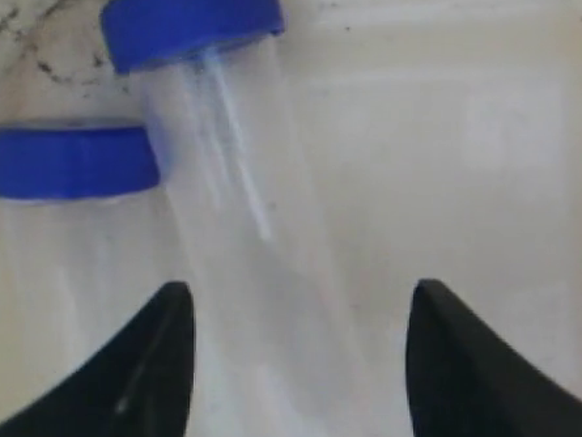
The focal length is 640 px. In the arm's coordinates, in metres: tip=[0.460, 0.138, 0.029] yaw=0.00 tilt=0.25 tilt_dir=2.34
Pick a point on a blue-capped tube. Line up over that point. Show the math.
Blue-capped tube: pixel (232, 185)
Where the gripper would land: (325, 264)
Offset right in the picture ≈ -0.023 m
Offset up in the picture ≈ 0.018 m
Picture right, in the arm's axes = (cos(yaw), sin(yaw)) = (cos(0.00), sin(0.00)) = (1.000, 0.000)
Picture up, in the arm's axes = (-sin(yaw), cos(yaw)) = (0.000, 1.000)
Move = offset right · picture right + offset up · picture up = -0.023 · (1.000, 0.000) + 0.018 · (0.000, 1.000) = (-0.023, 0.018) m
Goal = tip + move = (0.460, 0.138) + (-0.023, 0.018) = (0.437, 0.156) m
Distance to move = √((-0.023)² + 0.018²) = 0.029 m
Lined up before the move (within 0.02 m)? 0.029 ≥ 0.02, so no
